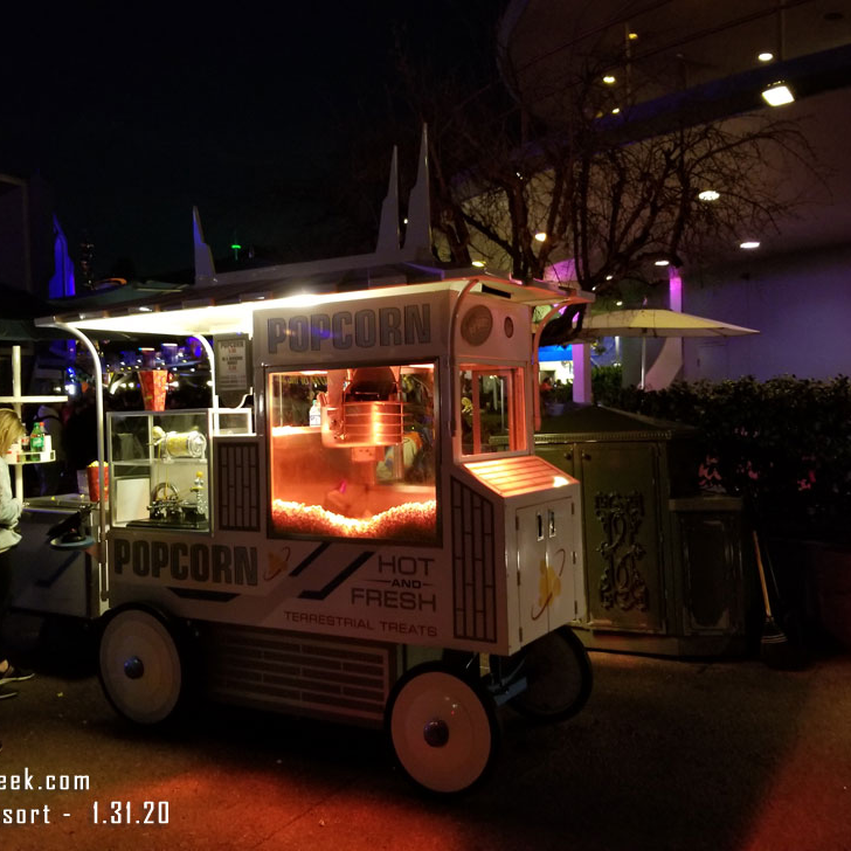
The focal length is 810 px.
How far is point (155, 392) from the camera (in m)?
5.66
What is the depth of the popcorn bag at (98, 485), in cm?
628.7
